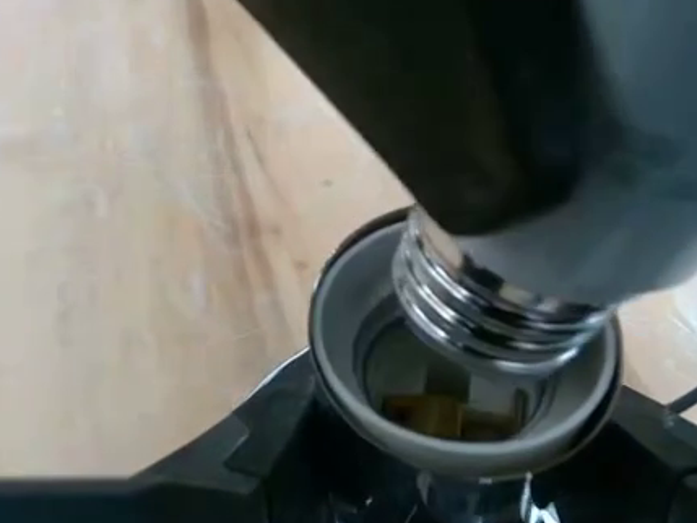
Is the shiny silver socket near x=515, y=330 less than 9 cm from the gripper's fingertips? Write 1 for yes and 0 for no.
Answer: 1
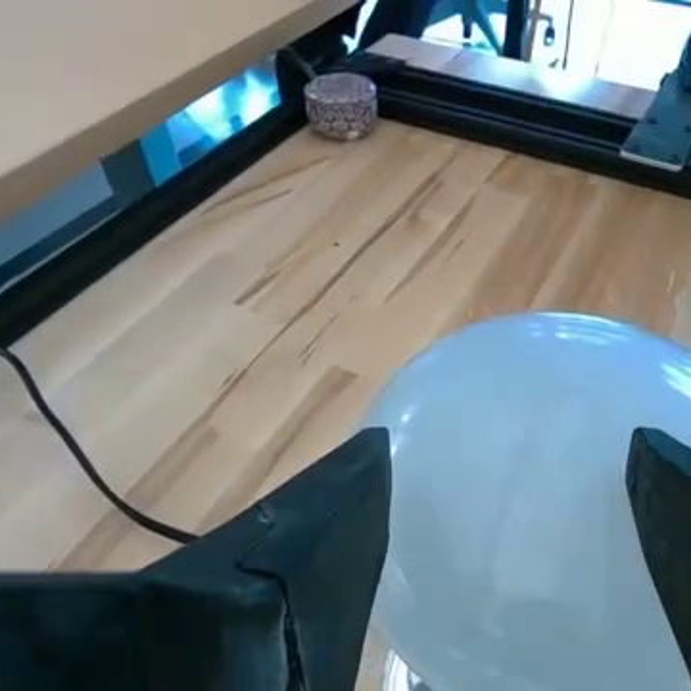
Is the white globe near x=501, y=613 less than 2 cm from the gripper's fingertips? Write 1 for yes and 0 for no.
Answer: 0
